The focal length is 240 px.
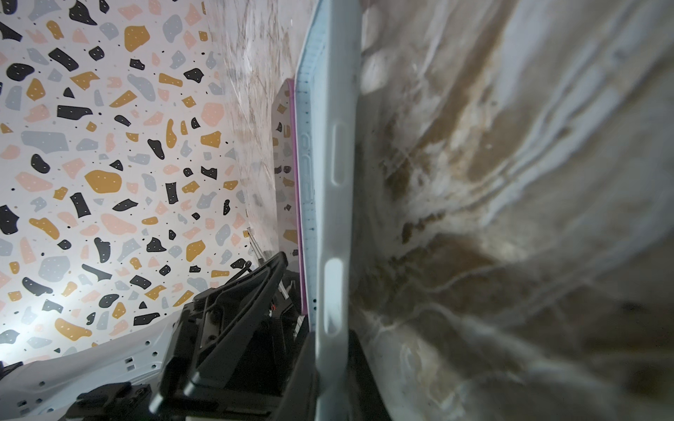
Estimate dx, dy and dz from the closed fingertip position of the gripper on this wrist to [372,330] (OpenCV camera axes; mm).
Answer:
(24, 14, 40)

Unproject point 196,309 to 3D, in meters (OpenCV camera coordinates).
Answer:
(-0.106, 0.074, 0.183)

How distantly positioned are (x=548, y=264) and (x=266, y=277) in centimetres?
14.7

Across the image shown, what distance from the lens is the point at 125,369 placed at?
13.53 inches

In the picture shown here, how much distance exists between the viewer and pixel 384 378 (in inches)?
5.19

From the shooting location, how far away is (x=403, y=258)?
9.7 cm

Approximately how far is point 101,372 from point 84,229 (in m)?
0.388

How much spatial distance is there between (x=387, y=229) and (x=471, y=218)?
1.57 inches

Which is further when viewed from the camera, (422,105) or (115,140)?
(115,140)

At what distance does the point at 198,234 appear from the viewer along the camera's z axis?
2.197 ft

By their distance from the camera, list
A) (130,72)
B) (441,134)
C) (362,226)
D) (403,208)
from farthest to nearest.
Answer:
(130,72) > (362,226) > (403,208) > (441,134)

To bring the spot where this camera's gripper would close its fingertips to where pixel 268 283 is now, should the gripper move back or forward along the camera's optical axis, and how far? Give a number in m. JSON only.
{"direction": "forward", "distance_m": 0.061}

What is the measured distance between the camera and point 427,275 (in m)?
0.086

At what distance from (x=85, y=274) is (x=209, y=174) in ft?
1.198

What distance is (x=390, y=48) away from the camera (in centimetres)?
8.0

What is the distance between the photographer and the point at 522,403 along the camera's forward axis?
64mm

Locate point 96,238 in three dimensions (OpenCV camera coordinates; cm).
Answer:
(-57.7, 6.9, 57.7)

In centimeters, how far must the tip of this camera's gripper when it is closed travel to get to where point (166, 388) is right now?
11.1

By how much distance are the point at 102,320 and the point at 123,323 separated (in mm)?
46

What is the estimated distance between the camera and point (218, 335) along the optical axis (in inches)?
6.13

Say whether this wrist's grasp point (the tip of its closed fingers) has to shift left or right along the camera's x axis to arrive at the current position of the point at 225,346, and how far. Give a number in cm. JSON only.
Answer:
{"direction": "left", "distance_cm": 6.2}

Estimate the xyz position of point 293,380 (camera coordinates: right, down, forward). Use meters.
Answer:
(-0.011, 0.046, 0.068)

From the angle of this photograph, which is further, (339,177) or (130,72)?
(130,72)

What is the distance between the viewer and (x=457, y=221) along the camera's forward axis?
0.233 ft

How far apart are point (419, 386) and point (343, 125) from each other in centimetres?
10.9

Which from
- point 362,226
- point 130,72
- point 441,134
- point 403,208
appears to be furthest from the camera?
point 130,72
